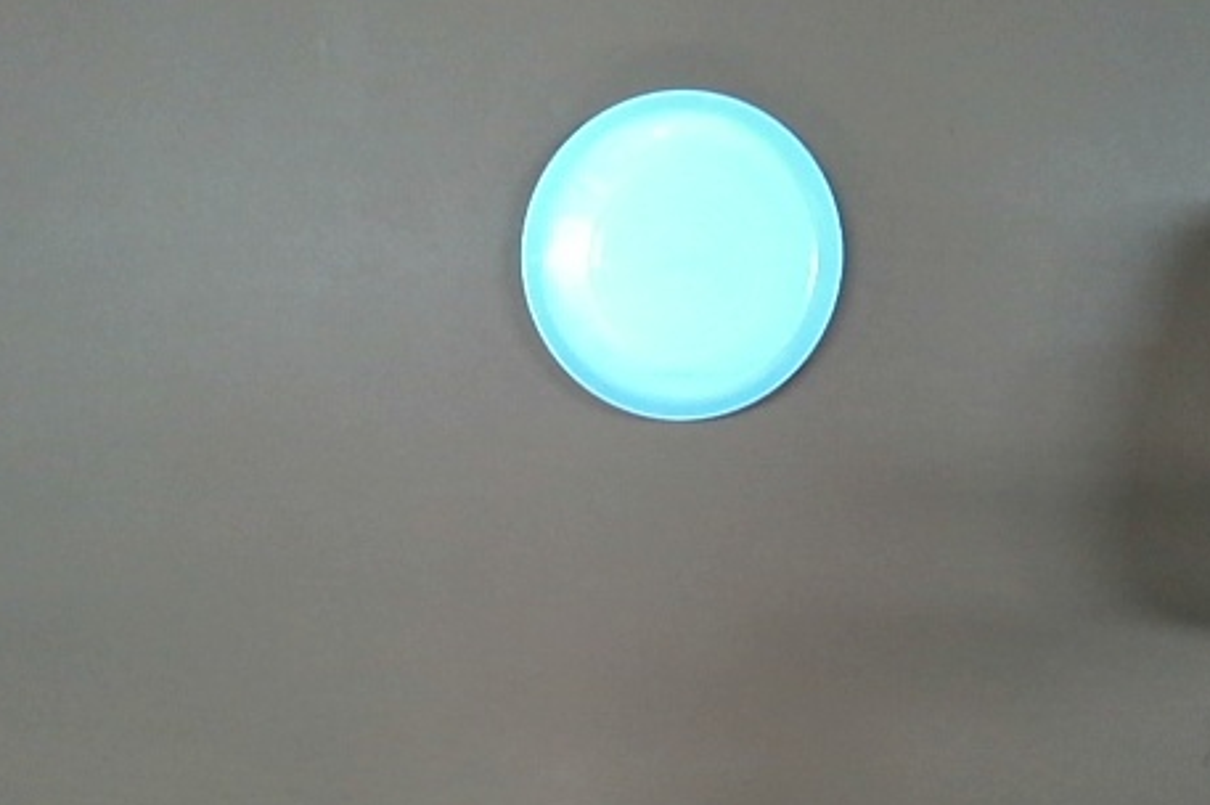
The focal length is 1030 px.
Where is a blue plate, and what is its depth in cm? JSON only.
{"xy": [681, 223], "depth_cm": 59.6}
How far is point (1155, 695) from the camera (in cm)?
65.1
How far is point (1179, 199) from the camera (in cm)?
59.4
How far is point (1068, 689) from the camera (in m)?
0.652
